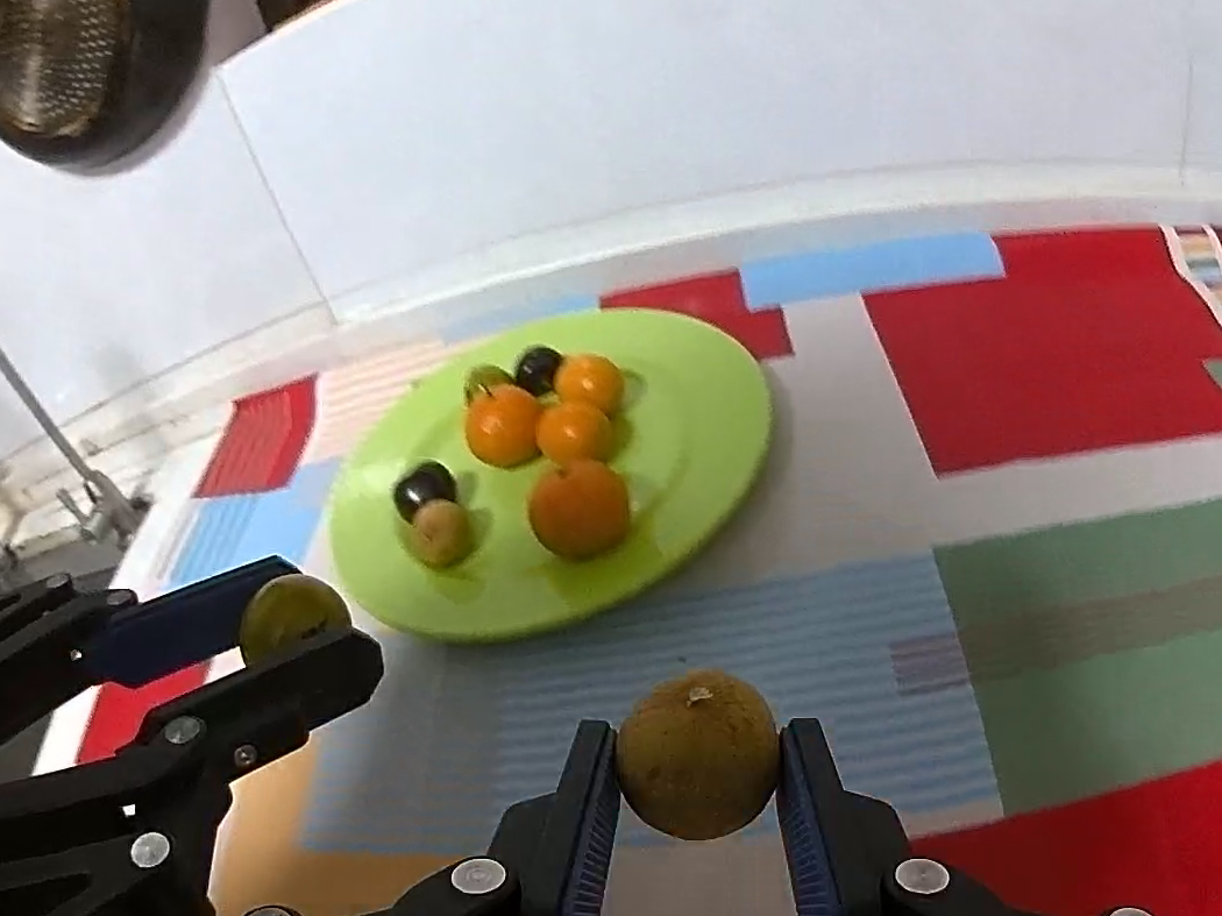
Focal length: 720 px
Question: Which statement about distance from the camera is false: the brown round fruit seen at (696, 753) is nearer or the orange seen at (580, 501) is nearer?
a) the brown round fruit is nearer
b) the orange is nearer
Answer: b) the orange is nearer

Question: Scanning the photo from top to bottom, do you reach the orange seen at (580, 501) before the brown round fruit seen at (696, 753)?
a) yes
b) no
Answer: a) yes

